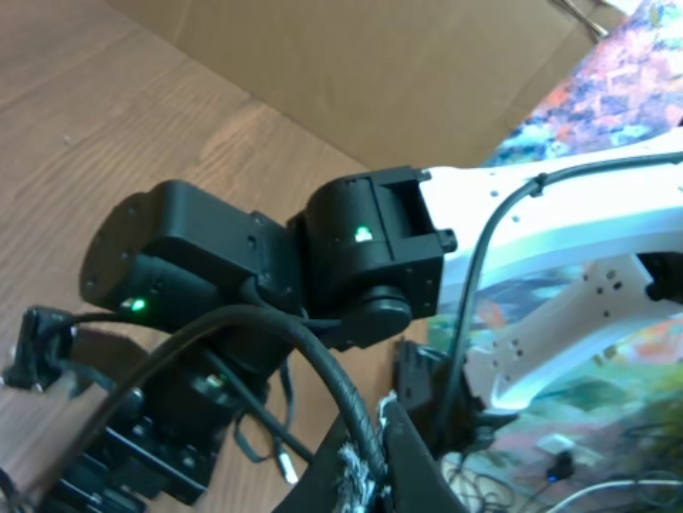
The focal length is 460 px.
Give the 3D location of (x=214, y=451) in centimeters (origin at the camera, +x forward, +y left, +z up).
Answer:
(28.2, 7.5, -11.6)

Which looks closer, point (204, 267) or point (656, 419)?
point (204, 267)

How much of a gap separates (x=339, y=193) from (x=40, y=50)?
25.37 inches

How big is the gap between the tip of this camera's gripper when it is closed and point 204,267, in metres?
0.14

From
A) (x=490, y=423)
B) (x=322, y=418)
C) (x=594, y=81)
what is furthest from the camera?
(x=594, y=81)

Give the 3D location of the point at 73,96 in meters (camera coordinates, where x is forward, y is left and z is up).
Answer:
(0.651, 0.359, 0.216)

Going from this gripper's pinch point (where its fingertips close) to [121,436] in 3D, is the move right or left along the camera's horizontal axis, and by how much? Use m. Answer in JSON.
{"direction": "left", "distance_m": 0.118}

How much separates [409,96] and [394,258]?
69.4 cm

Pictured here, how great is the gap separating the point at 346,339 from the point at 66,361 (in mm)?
157

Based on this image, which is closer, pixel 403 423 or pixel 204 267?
pixel 403 423

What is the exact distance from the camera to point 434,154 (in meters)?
0.91

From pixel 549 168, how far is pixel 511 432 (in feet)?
4.77

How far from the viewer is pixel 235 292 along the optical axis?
23.0 centimetres

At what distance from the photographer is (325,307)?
23.4 cm

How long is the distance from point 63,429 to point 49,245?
0.20m

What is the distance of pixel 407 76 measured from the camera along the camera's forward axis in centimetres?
81.9

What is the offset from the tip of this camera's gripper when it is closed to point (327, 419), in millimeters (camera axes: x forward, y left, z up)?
(442, 22, -154)

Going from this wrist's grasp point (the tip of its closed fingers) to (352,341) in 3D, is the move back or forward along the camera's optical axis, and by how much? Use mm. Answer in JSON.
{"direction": "forward", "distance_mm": 148}

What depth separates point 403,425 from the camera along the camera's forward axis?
3.08 inches

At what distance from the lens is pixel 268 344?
0.840ft

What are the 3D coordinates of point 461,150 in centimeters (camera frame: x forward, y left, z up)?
(89.1, -23.7, 20.8)

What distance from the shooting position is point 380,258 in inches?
8.72

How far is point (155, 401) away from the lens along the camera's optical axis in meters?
0.26

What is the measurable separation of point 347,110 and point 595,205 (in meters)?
0.70

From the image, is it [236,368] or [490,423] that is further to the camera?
[490,423]

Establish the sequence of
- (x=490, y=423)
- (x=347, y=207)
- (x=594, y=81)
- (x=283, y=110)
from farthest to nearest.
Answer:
(x=283, y=110) > (x=594, y=81) > (x=490, y=423) > (x=347, y=207)

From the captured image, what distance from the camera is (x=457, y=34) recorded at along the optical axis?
0.76 m
